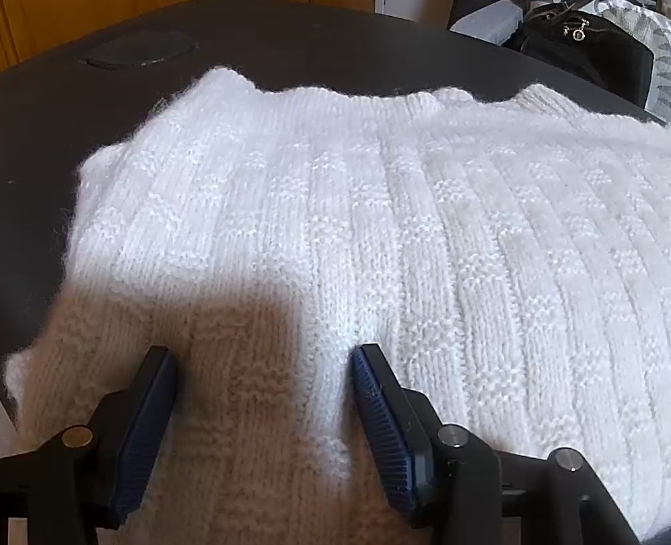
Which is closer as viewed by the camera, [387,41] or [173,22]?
[387,41]

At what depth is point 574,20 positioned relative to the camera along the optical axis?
0.546 metres

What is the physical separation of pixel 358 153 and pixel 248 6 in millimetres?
441

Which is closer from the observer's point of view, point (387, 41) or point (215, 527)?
point (215, 527)

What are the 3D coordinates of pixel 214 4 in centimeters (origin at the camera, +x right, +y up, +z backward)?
(-15.8, 38.3, -48.5)

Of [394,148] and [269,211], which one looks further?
[394,148]

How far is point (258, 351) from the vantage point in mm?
106

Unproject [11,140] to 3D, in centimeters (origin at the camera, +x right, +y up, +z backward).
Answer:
(-24.7, 10.2, -23.7)

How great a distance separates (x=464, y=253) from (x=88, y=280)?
11.7 centimetres

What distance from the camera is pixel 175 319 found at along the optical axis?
108 mm

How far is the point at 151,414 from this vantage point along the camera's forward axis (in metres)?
0.081

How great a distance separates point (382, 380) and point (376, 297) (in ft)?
0.102

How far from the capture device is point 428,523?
0.067 meters

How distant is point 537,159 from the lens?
7.10 inches

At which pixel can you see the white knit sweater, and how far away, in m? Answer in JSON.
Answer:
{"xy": [402, 241], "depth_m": 0.134}

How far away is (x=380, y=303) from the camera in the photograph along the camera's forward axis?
11.9 cm

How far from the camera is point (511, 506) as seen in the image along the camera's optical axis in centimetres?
6.8

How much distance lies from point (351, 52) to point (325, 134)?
204 millimetres
